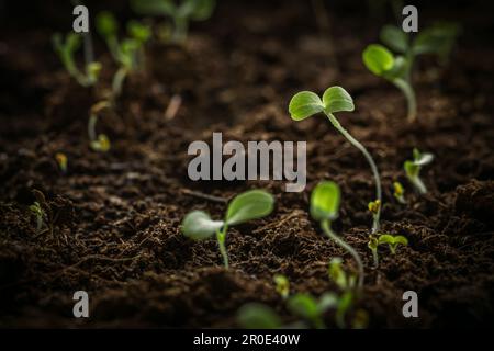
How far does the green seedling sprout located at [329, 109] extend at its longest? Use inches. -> 2 in
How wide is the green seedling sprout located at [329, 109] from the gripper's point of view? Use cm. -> 2 cm
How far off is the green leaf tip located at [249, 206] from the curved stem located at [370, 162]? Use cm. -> 6 cm
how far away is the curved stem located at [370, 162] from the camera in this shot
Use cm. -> 29 cm
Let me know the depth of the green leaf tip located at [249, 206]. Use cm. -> 25 cm
